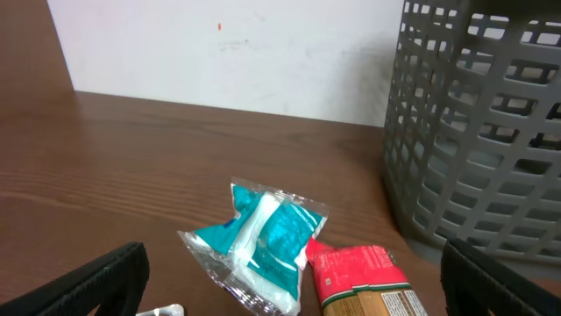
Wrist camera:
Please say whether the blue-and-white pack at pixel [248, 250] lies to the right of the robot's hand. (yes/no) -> No
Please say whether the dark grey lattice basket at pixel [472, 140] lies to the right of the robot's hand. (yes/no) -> Yes
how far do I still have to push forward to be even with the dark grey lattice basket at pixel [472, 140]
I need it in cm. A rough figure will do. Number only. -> 13
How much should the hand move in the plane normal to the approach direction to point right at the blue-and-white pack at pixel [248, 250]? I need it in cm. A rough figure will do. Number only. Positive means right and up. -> (-3, -9)
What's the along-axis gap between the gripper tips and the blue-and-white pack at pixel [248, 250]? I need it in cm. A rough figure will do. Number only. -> 10
